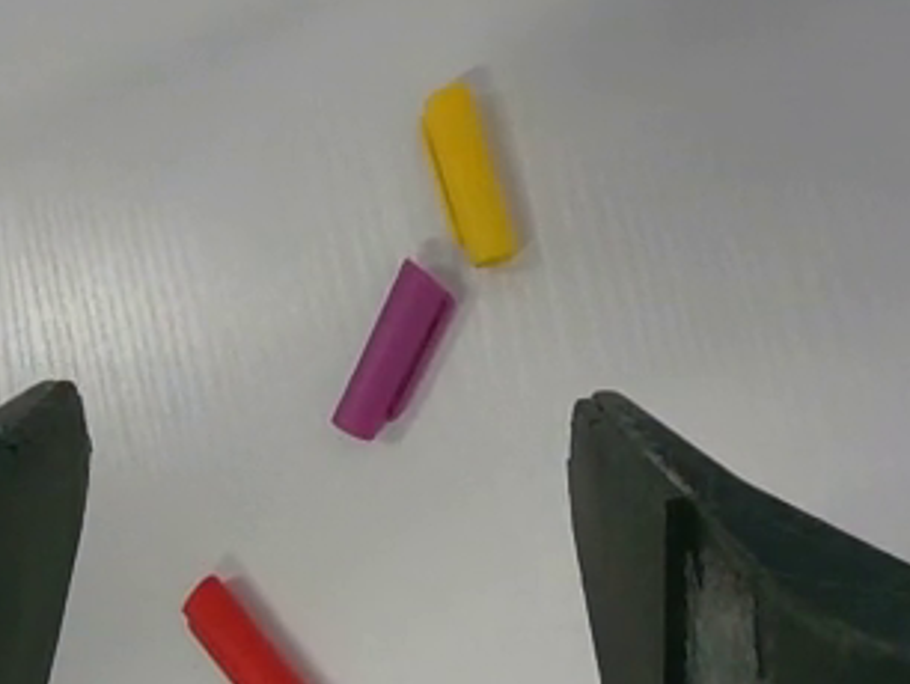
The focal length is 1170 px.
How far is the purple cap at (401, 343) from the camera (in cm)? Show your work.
Actual span ≈ 4.0 cm
Edges: (360, 435), (432, 276)
Span in the image = √((432 − 360)² + (435 − 276)²) = 175 px
Distance = focal length × actual span / span in the image = 1170 × 4.0 / 175 = 26.7 cm
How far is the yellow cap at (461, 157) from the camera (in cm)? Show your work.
Actual span ≈ 4.1 cm
Edges: (442, 91), (493, 263)
Span in the image = √((493 − 442)² + (263 − 91)²) = 179 px
Distance = focal length × actual span / span in the image = 1170 × 4.1 / 179 = 26.8 cm
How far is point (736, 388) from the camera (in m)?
0.249
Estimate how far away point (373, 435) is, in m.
0.267
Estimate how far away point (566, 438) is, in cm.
25.9
